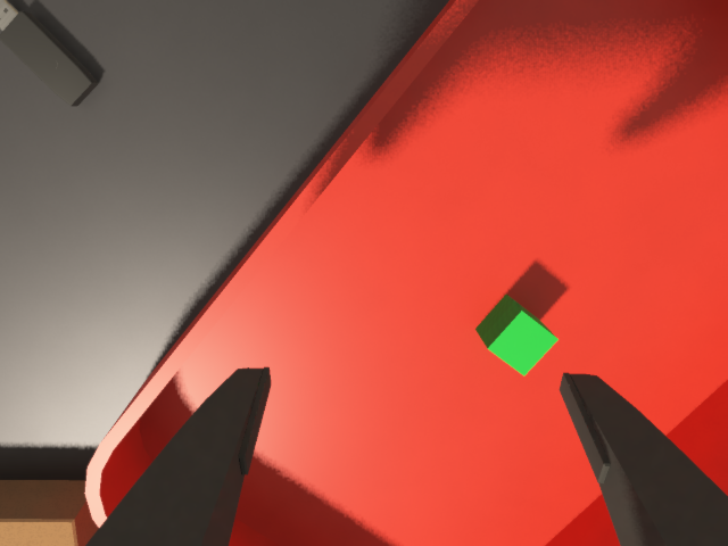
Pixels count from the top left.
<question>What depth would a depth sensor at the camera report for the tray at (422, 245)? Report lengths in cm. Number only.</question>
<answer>19.7</answer>
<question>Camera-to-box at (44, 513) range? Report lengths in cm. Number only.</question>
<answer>20.3</answer>
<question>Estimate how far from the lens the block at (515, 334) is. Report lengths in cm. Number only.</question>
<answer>18.9</answer>
